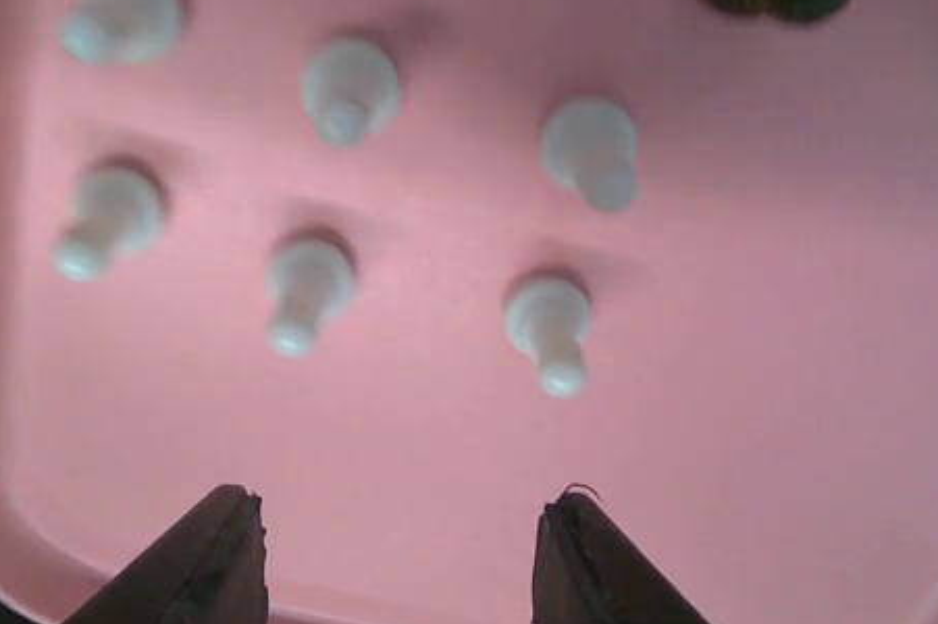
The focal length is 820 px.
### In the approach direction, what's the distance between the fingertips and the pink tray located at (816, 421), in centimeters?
approximately 6.0 centimeters

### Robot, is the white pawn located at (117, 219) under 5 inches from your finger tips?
yes

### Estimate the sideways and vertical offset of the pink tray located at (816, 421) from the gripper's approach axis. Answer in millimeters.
81 millimeters to the right and 28 millimeters down

